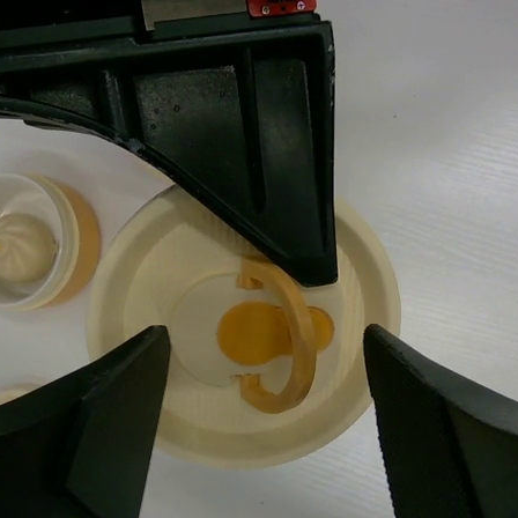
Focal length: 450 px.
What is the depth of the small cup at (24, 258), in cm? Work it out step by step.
Real size ≈ 10.8 cm
Edges: (24, 175), (24, 310)
Apparent size = 310 - 175 = 135 px
Distance = focal length · real size / apparent size = 450 · 10.8 / 135 = 36.0 cm
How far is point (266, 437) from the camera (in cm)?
17.5
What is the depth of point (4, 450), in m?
0.060
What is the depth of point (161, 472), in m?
0.394
